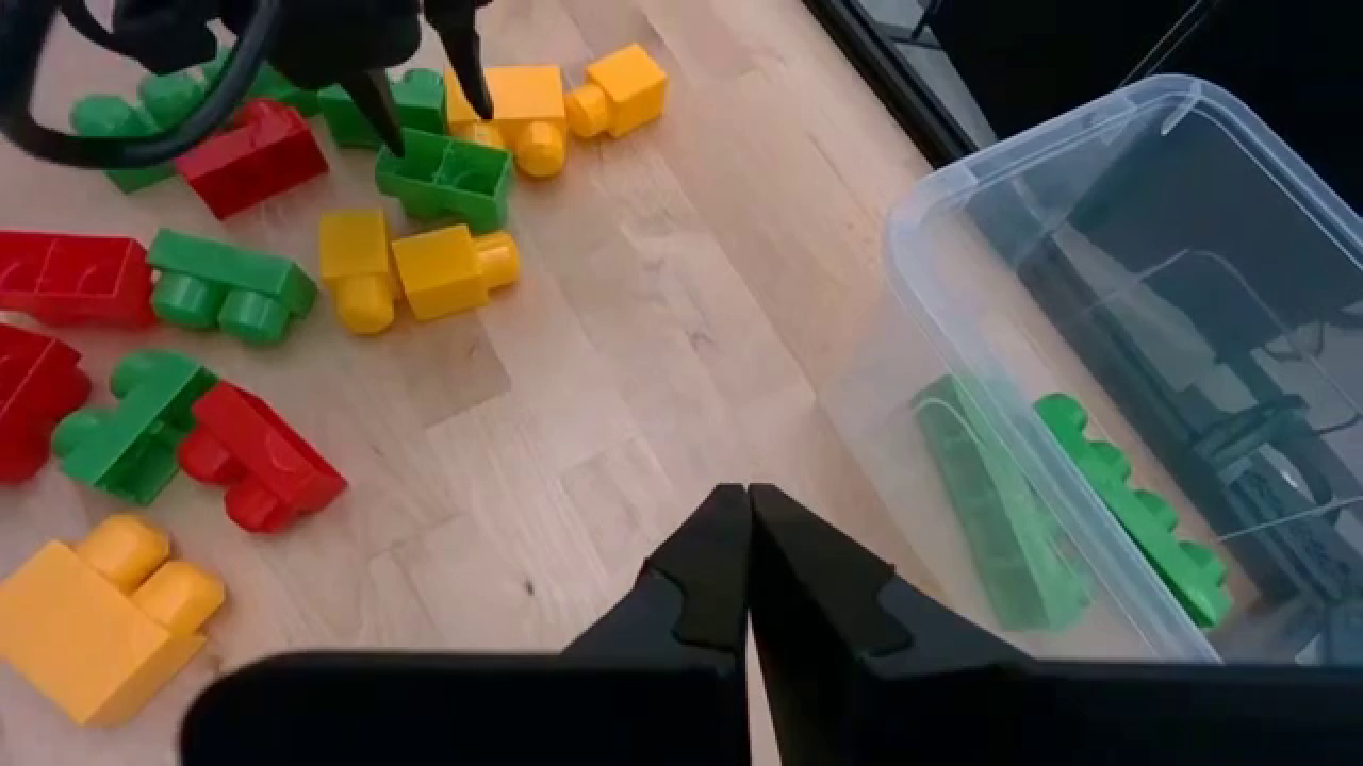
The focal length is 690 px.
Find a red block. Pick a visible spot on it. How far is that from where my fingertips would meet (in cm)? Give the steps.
Where the fingertips would meet: pixel (751, 505), depth ≈ 10.9 cm
Red block: pixel (243, 454), depth ≈ 28.9 cm
Ahead = object depth − fingertip depth = 28.9 − 10.9 = 18.0 cm
Right of the fingertips ≈ -19.7 cm
Down from the fingertips ≈ 1.0 cm
Straight-line distance = √(ahead² + right² + down²) = √(18.0² + (-19.7)² + 1.0²) = 26.7 cm
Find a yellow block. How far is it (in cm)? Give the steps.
Location: (101, 641)
Opposite edges: (39, 554), (173, 676)
Span in the image = √((173 − 39)² + (676 − 554)²) = 181 px
Actual span ≈ 6.9 cm
Depth = focal length × actual span / span in the image = 690 × 6.9 / 181 = 26.3 cm
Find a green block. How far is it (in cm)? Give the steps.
Location: (239, 290)
Opposite edges: (218, 327), (238, 248)
Span in the image = √((238 − 218)² + (327 − 248)²) = 81 px
Actual span ≈ 3.8 cm
Depth = focal length × actual span / span in the image = 690 × 3.8 / 81 = 32.4 cm
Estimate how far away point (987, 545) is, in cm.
29.4
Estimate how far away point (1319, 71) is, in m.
1.024
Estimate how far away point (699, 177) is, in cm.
41.4
